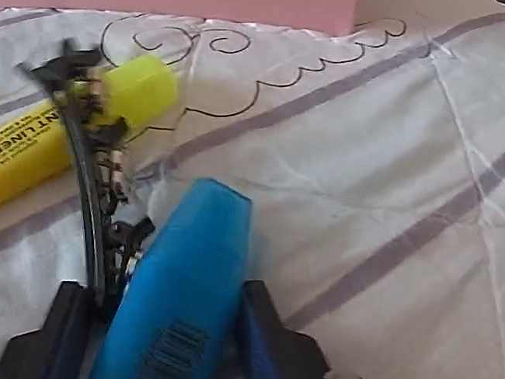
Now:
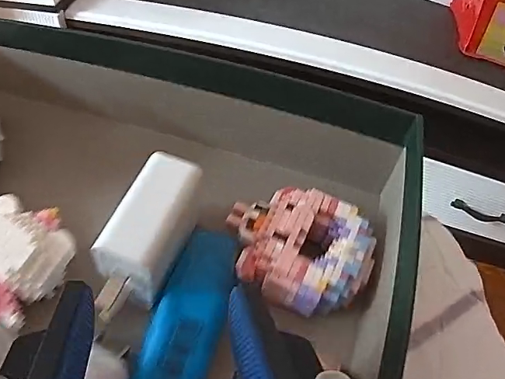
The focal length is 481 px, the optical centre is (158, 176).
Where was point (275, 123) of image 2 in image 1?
out of view
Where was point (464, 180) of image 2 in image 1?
hidden
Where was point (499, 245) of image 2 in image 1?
hidden
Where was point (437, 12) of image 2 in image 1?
out of view
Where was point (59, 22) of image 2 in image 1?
out of view
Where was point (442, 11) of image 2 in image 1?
out of view
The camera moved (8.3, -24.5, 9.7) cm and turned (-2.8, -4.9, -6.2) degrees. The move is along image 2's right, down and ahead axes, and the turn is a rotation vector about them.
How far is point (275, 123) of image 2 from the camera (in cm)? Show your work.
In image 1: out of view, so can't triangulate
Estimated depth ≈ 22.0 cm
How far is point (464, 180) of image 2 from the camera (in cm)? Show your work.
In image 1: hidden, so can't triangulate
Estimated depth ≈ 81.5 cm
